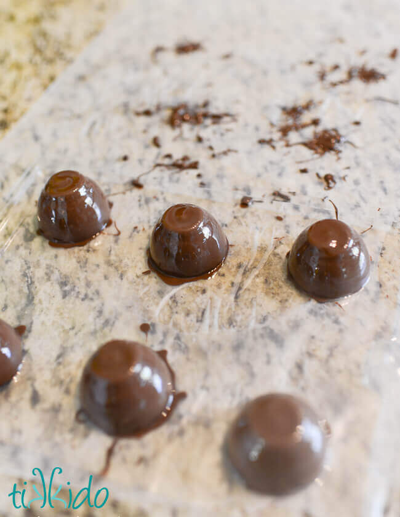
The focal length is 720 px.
Q: Not the length, the width: how wide is the dome-shaped chocolate located at (276, 444) in centimetres? Just the number.
A: 3.0
Q: Please work out how wide the glossy chocolate candy located at (127, 388) is. Report lengths in centimetres. Just the number.
A: 2.9
Q: I'd like the distance from the camera to the dome-shaped chocolate located at (276, 444). Report lengths in centimetres. Just the number.
A: 20.6
Q: Camera-to-glossy chocolate candy located at (127, 388) range in centimetres? Just the number.
A: 22.0
